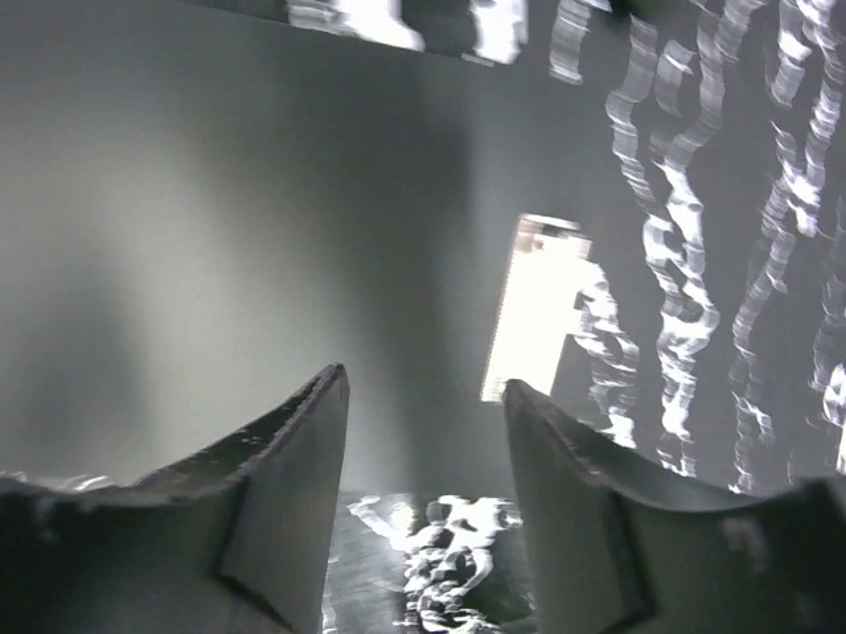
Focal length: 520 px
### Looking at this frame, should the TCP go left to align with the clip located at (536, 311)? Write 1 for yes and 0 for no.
0

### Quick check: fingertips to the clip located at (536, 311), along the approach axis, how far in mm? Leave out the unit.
92

